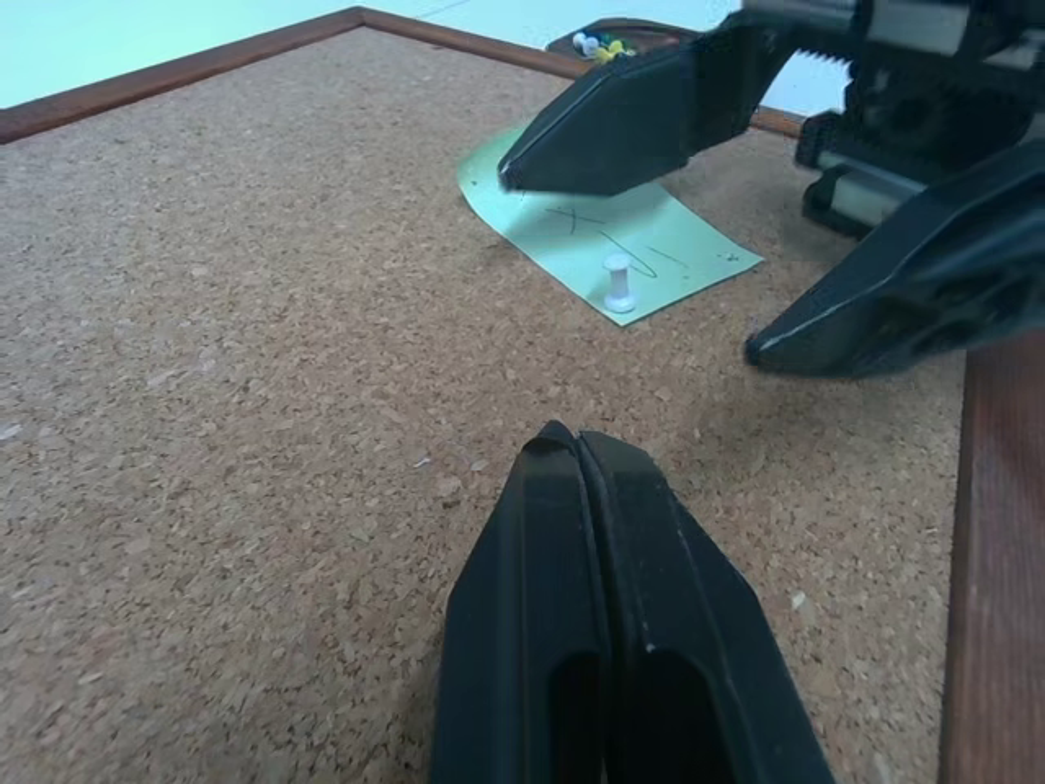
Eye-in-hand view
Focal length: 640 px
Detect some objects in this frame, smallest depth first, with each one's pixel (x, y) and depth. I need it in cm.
1. cork board: [273, 381]; 12.4 cm
2. white push pin: [619, 298]; 15.0 cm
3. green paper note: [676, 255]; 16.5 cm

